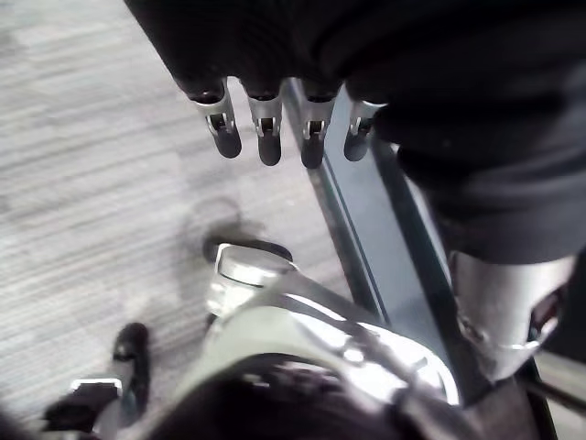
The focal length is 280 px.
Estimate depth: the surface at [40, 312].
0.528 meters
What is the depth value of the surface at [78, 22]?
0.567 meters
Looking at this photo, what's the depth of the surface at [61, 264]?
0.542 meters
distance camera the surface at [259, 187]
0.630 meters
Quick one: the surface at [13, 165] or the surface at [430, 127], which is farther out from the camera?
The surface at [13, 165]
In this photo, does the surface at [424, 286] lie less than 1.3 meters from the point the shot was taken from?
Yes
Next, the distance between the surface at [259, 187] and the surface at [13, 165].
0.470 meters
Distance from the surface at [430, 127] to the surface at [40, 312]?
0.725 meters
